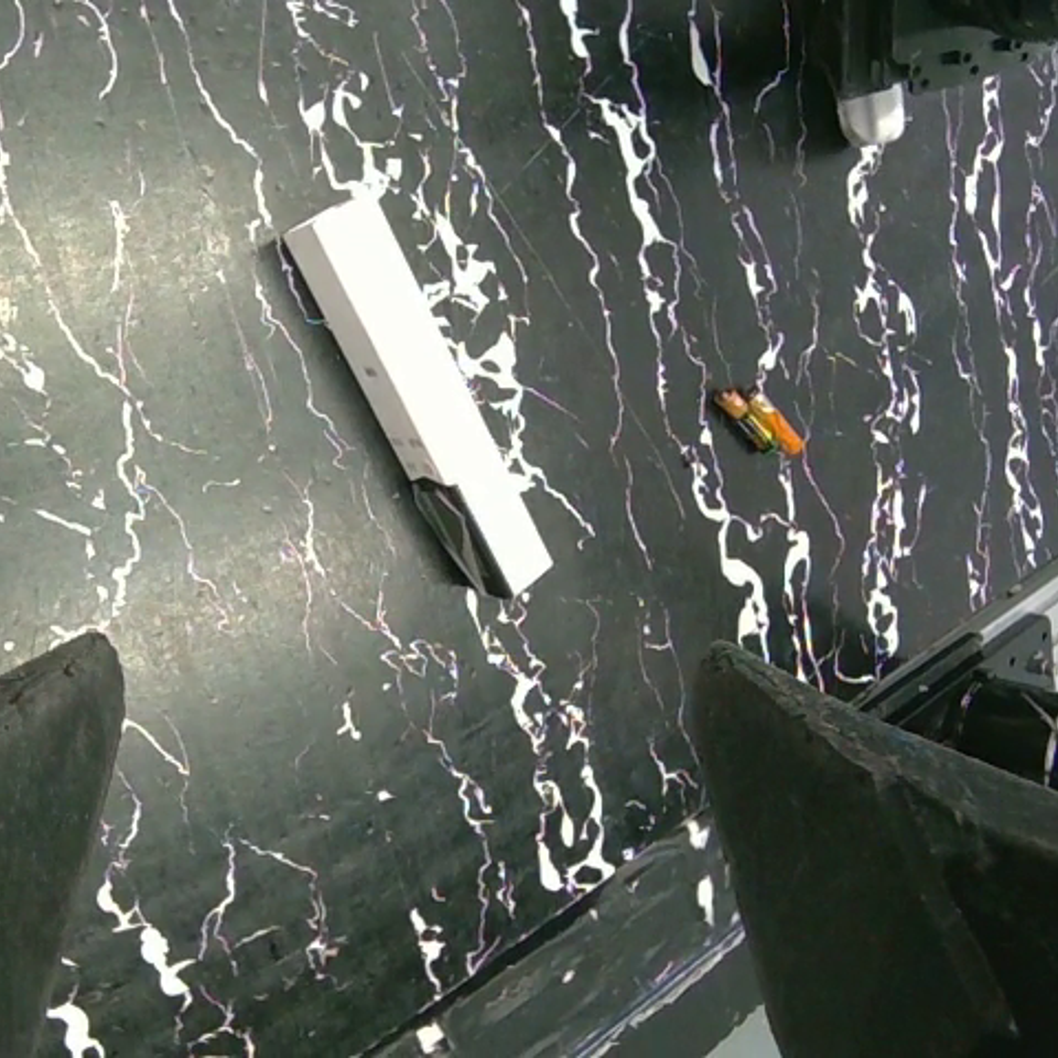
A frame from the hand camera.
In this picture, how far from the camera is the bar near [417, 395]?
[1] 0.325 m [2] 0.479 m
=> 1
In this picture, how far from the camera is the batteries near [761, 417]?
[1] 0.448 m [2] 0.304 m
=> 1
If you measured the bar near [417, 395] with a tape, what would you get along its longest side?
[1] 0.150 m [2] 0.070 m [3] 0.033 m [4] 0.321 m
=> 1
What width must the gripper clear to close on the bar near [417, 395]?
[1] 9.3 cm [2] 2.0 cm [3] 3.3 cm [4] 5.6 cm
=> 3
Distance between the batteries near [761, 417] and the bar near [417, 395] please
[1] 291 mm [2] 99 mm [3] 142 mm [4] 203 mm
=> 4
